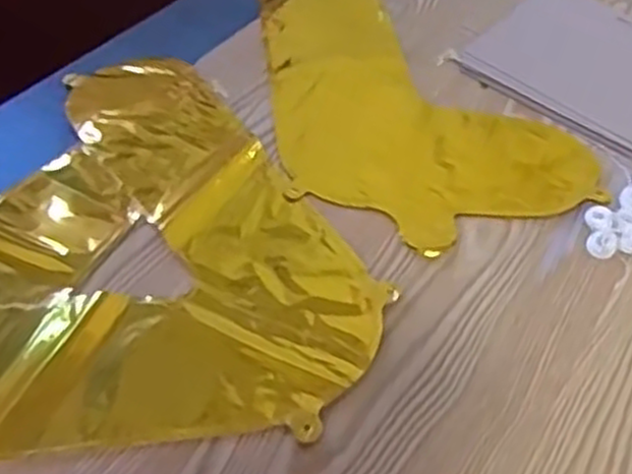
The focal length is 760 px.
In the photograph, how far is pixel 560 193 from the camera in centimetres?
58.1

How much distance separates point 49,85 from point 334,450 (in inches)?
16.53

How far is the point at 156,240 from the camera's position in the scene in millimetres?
558

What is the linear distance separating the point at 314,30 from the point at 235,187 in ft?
0.705

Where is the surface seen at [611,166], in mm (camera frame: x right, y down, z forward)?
(242, -58, 599)

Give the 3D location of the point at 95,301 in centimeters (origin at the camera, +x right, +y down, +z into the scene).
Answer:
(-13.9, 3.8, 52.5)

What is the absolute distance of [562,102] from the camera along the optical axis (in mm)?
660

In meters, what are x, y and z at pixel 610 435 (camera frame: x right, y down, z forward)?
(0.178, 0.118, 0.464)

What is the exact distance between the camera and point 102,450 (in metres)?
0.466

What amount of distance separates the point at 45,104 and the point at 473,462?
47.6 centimetres

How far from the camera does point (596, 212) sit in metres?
0.555

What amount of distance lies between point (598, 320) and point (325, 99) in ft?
0.952

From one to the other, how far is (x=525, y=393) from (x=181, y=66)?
411 mm

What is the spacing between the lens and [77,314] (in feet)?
1.687

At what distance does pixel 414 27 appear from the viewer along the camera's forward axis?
28.48 inches

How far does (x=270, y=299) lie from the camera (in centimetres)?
52.2

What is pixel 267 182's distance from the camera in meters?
0.587
